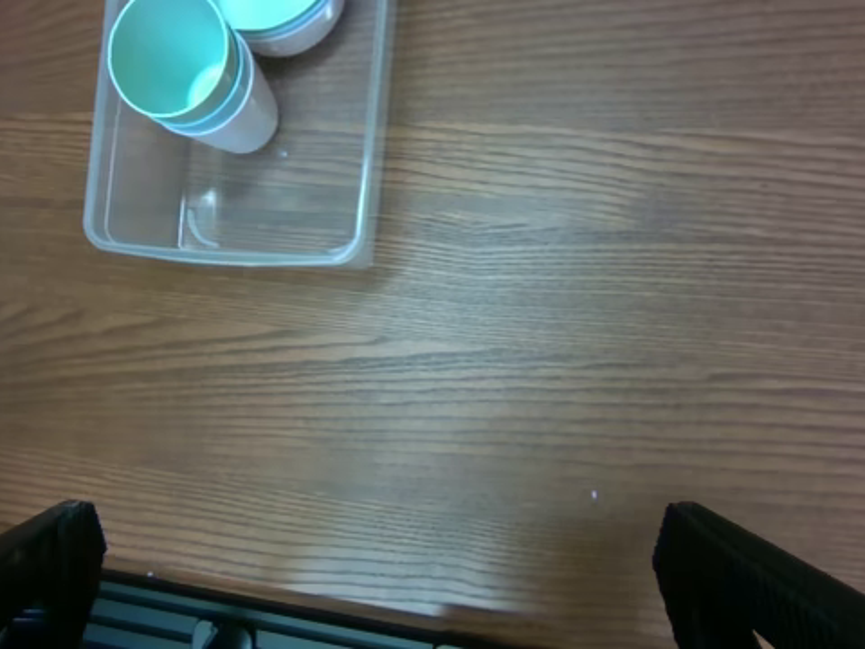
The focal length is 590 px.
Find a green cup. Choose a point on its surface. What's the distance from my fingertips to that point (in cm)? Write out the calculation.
Where the fingertips would meet: at (368, 537), depth ≈ 9.5 cm
Green cup: at (172, 53), depth ≈ 37.3 cm
Forward = object depth - fingertip depth = 37.3 - 9.5 = 27.8 cm
Right of the fingertips ≈ -12.7 cm
Down from the fingertips ≈ -20.7 cm
Straight-line distance = √(forward² + right² + down²) = √(27.8² + (-12.7)² + (-20.7)²) = 36.9 cm
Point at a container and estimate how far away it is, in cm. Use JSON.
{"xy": [191, 204], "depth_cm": 46.8}
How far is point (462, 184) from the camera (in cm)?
42.9
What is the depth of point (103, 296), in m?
0.479
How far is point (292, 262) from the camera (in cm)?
36.4
